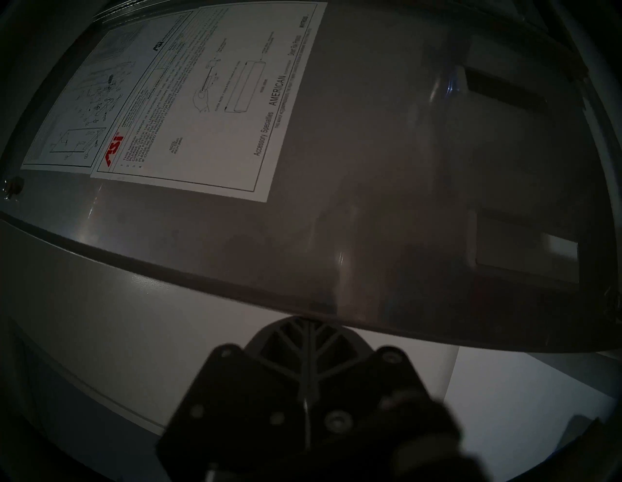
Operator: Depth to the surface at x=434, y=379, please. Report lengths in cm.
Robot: 43.6
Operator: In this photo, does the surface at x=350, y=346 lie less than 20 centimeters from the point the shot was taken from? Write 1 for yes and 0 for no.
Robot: 1
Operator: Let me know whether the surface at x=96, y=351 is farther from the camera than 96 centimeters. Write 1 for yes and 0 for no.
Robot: 0
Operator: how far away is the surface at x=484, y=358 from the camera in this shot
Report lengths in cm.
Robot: 34.4
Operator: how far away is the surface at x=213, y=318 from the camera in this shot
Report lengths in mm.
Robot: 477
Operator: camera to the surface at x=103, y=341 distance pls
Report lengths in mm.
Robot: 492
